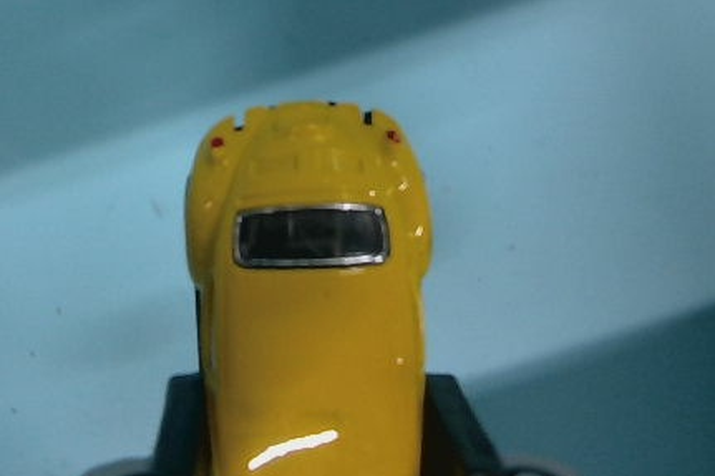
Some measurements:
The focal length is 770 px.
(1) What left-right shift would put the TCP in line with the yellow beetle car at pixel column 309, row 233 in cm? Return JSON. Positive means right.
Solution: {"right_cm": -0.3}
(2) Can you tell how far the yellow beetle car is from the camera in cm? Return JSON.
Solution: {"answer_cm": 13.4}
